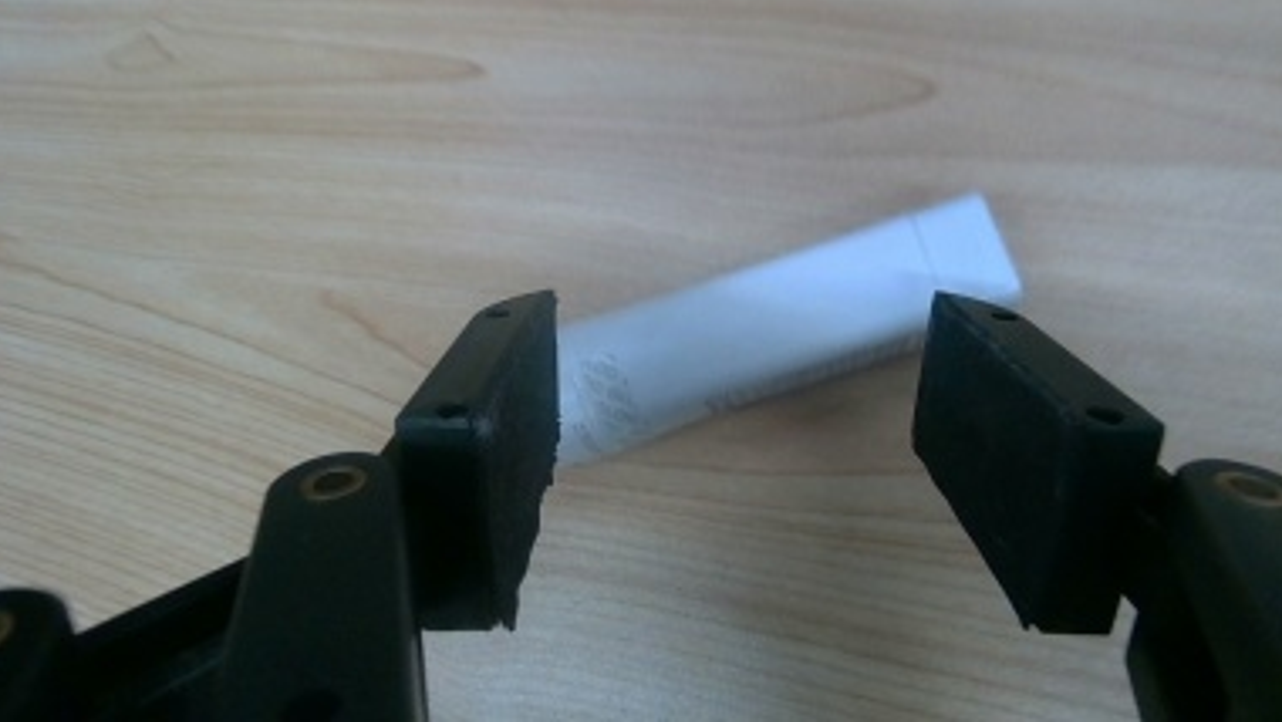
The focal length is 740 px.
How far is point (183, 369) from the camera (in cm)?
16.9
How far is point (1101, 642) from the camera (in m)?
0.116
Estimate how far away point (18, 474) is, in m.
0.174
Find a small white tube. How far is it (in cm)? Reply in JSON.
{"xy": [781, 345], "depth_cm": 11.9}
